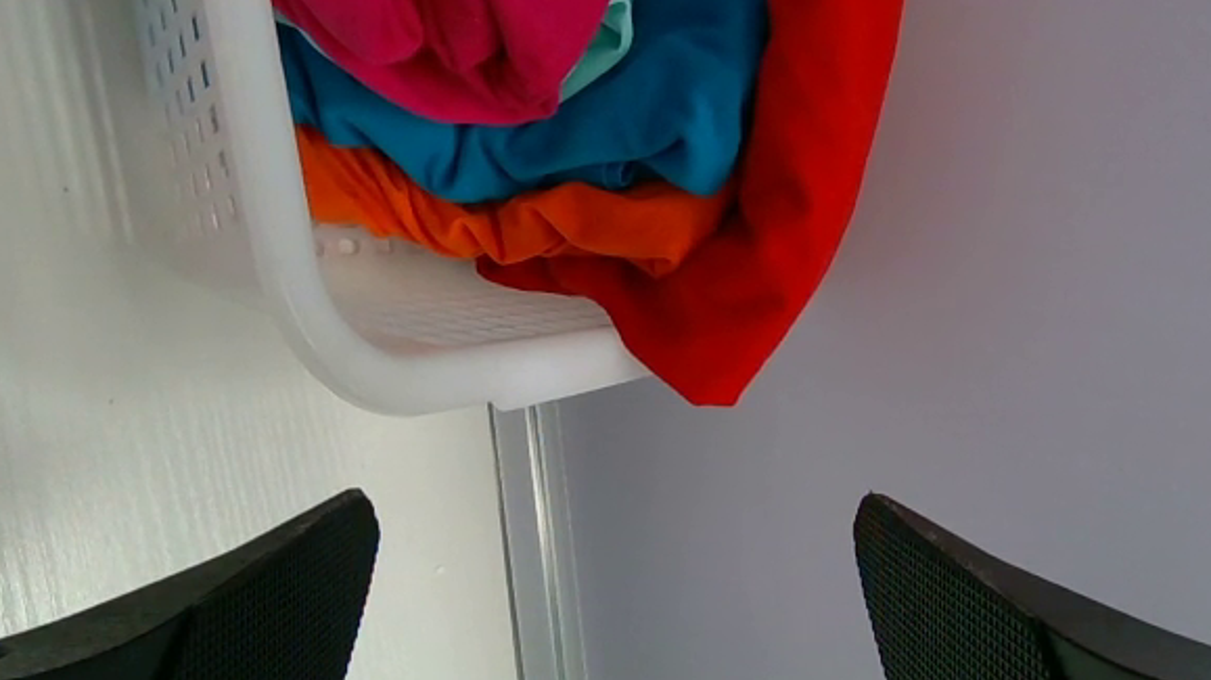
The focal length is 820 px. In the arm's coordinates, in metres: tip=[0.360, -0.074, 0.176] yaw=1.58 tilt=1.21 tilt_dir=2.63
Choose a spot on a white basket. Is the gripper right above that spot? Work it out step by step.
White basket: at (371, 356)
Going straight down, the gripper lands at: (186, 487)
Offset right in the picture: about -0.011 m, after correcting for the viewing angle (in raw pixels, the point is right of the landing spot)
Offset up in the picture: about 0.030 m
Picture right, in the arm's axes = (cos(yaw), sin(yaw)) = (cos(1.58), sin(1.58)) = (-0.009, 1.000)
Picture up, in the arm's axes = (-sin(yaw), cos(yaw)) = (-1.000, -0.009)
Move = offset right * picture right + offset up * picture up = -0.011 * (-0.009, 1.000) + 0.030 * (-1.000, -0.009) = (-0.030, -0.011) m
Target = tip + move = (0.360, -0.074) + (-0.030, -0.011) = (0.330, -0.085) m
Distance to move = sqrt((-0.030)^2 + (-0.011)^2) = 0.032 m
Lined up (within 0.02 m)? 0.032 >= 0.02, so no
